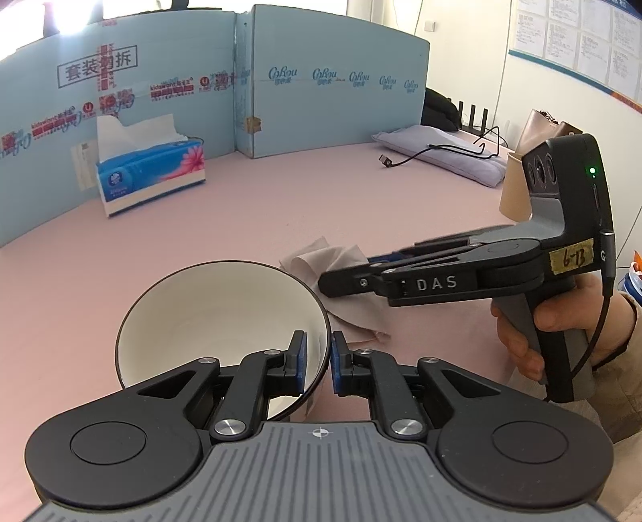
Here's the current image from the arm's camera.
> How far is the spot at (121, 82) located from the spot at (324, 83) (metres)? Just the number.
0.352
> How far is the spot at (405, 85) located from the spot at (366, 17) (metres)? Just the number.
1.556
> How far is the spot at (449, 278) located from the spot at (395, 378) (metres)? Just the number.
0.074
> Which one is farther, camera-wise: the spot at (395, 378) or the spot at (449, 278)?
spot at (449, 278)
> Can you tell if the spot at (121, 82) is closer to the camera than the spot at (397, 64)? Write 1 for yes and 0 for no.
1
